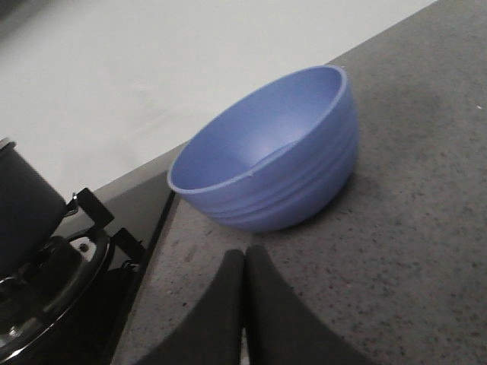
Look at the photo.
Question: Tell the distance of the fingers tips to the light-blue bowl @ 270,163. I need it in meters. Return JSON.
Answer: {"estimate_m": 0.096}

